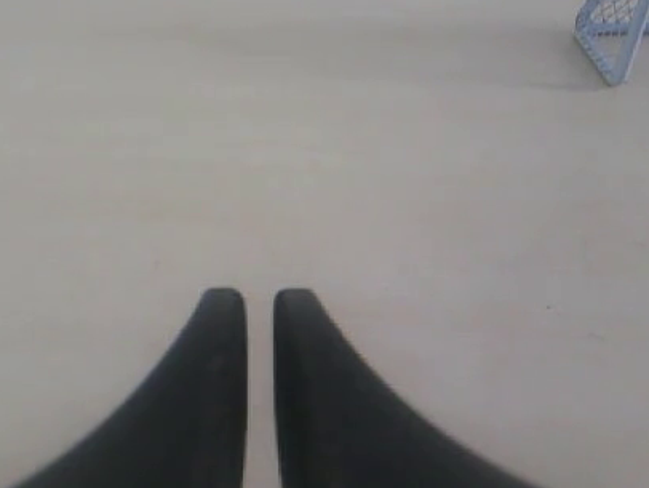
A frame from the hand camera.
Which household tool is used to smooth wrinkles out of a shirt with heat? A clothes iron
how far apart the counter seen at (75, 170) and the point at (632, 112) Estimated: 35.5 cm.
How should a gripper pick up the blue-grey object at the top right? Grip it gently by a solid bar of its frame so that it doesn't bend or slip.
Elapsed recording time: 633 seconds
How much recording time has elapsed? 633 seconds
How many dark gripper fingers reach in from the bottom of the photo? Two
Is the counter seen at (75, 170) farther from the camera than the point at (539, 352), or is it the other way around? The counter seen at (75, 170) is farther.
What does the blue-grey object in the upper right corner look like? It looks like an angled frame with a crisscross mesh, perhaps a small toy goal.
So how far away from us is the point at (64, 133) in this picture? Looks like 47.6 cm.
